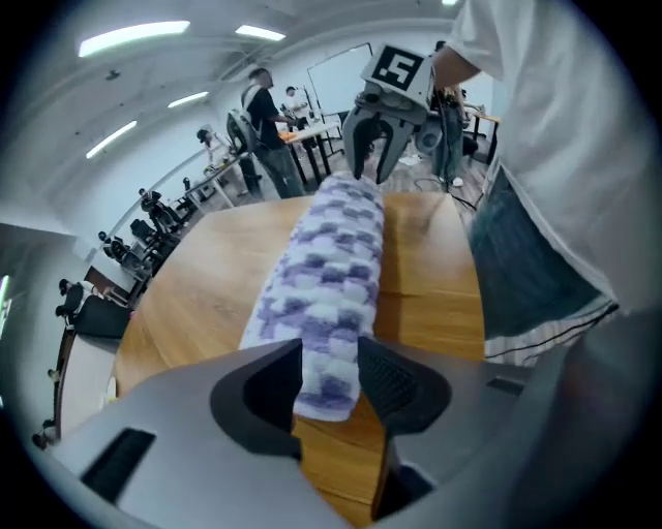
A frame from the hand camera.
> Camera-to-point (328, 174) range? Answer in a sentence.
From the viewpoint of this photo, point (328, 174) is 2155 mm away.
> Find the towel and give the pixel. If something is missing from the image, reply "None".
(332, 258)
